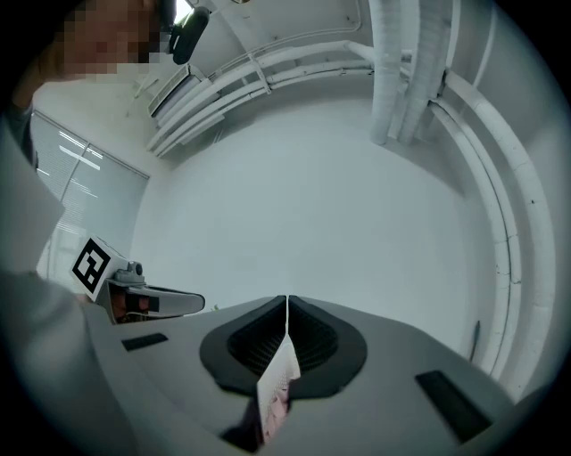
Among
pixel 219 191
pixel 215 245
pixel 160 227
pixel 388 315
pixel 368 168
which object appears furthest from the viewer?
pixel 160 227

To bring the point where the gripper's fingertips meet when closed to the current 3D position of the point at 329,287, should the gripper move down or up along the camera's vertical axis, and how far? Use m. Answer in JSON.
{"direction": "down", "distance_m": 0.241}

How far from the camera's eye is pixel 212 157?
1304mm

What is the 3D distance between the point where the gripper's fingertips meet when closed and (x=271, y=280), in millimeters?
665

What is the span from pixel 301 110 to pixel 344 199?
1038mm

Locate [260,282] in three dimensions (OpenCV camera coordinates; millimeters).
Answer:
(-153, 319, 739)

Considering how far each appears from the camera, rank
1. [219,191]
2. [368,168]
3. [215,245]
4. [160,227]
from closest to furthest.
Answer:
[368,168] < [215,245] < [219,191] < [160,227]

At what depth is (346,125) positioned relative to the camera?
0.84 m

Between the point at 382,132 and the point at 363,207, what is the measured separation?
522mm

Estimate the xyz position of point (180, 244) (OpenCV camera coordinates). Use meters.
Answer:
(-1.011, 0.163, 1.094)

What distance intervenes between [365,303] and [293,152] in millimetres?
1034

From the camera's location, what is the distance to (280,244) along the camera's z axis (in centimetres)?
76.1

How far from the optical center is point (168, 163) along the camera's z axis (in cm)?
171.9

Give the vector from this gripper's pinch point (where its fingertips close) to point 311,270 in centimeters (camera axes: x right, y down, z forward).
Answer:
(13.5, 16.6, 56.1)

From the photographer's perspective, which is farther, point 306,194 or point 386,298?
point 306,194

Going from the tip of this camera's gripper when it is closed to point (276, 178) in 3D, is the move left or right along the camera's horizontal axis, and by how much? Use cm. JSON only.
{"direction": "left", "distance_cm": 6.5}

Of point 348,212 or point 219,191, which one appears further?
point 219,191

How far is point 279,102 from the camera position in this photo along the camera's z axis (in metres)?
1.22

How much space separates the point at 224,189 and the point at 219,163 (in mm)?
381

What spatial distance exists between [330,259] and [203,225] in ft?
3.30

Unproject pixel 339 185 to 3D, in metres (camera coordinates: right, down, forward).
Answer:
(0.307, -0.243, 0.738)

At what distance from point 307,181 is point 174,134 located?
190.8 cm

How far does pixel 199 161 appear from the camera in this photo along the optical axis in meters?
1.41

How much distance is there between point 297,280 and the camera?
26.61 inches

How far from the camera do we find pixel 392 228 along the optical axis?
586 mm

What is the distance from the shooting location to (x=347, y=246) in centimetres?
64.1

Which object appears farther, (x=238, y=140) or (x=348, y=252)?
(x=238, y=140)
